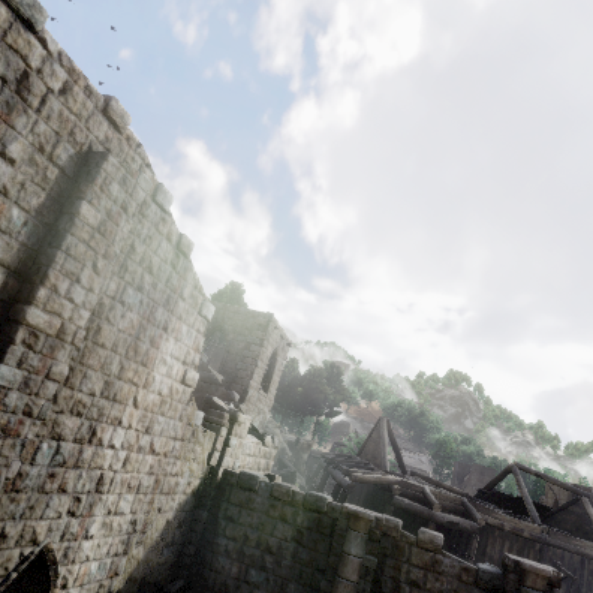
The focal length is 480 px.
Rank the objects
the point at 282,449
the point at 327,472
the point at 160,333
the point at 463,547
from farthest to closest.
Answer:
the point at 282,449 > the point at 327,472 > the point at 463,547 > the point at 160,333

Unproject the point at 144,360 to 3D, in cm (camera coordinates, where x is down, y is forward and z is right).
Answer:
(149, 1147, -356)

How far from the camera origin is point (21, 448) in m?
8.23

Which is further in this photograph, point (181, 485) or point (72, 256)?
point (181, 485)

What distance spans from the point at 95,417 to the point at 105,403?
13.6 inches

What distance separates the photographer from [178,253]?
12011 millimetres

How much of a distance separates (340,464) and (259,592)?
15402mm

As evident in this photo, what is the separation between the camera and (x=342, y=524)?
14.0 m

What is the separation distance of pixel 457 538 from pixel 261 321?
1621 cm

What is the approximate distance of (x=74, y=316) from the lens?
28.5ft

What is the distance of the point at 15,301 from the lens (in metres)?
7.94

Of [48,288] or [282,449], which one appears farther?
[282,449]

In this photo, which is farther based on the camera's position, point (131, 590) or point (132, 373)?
point (131, 590)

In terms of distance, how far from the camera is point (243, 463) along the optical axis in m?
18.0

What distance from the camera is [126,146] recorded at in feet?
31.8

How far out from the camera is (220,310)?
3018cm

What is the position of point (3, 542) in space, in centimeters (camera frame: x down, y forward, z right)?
(429, 867, -509)

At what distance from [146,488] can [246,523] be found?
12.9ft

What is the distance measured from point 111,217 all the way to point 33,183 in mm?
1470

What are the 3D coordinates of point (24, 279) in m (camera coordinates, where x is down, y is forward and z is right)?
(-0.29, 8.08, -4.46)

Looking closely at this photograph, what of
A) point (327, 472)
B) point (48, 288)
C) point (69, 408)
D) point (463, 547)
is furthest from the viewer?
point (327, 472)

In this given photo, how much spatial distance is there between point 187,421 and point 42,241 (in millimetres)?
7199

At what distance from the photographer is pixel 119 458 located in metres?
11.2
